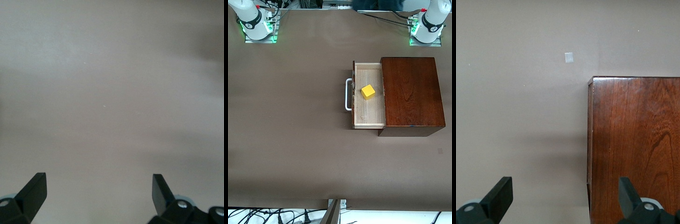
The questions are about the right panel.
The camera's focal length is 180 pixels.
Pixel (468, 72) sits 58.2 centimetres from the camera.
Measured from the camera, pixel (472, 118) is 59.6 centimetres away.
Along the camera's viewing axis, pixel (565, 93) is 57.6 centimetres out.
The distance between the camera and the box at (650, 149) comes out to 37.2 centimetres.
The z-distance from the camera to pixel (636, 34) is 54.8 centimetres.
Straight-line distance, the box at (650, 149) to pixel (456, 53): 61.6 centimetres.
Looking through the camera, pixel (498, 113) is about 59.1 centimetres away.
